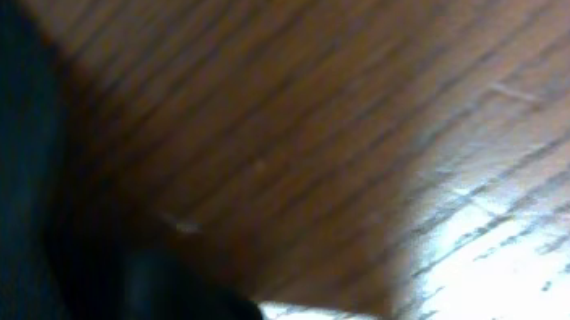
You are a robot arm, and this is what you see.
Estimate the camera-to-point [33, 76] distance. Along the camera's viewing axis, point [33, 76] is 7.6 cm out.
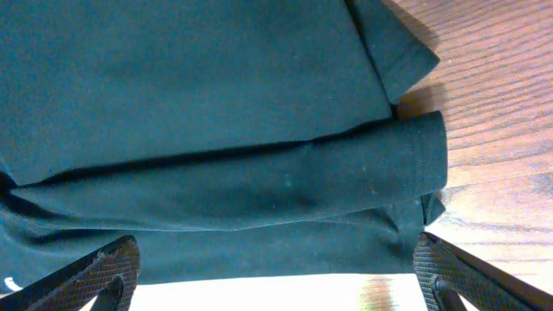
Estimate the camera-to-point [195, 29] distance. Along the camera's viewing axis, point [195, 29] is 18.9 cm out.
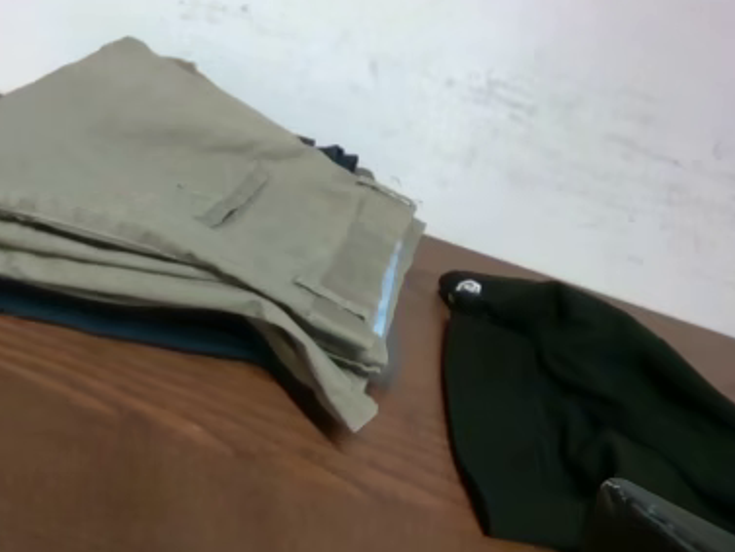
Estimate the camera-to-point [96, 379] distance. Along the camera's viewing axis, point [96, 379] is 31.6 cm out.
